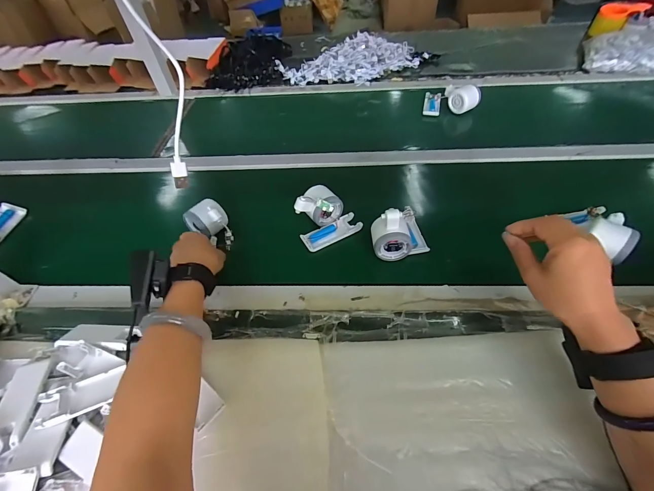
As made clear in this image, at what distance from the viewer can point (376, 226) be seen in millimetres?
487

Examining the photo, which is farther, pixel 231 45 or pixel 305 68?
pixel 231 45

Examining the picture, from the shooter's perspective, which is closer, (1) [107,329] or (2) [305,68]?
(1) [107,329]

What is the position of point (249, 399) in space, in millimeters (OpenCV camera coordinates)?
(-92, 182, 361)

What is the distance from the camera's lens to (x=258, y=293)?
1.549ft

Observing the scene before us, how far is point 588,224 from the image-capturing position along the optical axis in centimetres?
47.1

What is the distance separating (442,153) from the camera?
68.3 cm

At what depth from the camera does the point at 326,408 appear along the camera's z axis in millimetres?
357

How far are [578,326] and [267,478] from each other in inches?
13.61

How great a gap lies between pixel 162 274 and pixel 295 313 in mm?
182

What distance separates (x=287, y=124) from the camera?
82.8cm

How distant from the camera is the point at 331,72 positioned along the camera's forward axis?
0.892 metres

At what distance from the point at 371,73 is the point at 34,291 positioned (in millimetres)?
923

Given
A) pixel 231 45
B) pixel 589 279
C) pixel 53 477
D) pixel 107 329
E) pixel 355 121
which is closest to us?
pixel 589 279

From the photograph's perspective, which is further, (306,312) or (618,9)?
(618,9)

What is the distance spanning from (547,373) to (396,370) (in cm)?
17.6

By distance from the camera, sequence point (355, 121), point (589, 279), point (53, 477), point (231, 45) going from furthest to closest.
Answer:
point (231, 45) > point (355, 121) > point (53, 477) > point (589, 279)

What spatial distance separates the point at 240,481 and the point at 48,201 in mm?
688

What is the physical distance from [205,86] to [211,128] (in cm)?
23.8

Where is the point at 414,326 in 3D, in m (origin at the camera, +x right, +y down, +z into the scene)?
(0.120, 0.110, 0.418)

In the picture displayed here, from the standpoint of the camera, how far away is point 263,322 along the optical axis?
437 mm

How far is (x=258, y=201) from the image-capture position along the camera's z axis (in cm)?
63.0

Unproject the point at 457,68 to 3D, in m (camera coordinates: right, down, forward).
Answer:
(0.394, -0.535, 0.924)
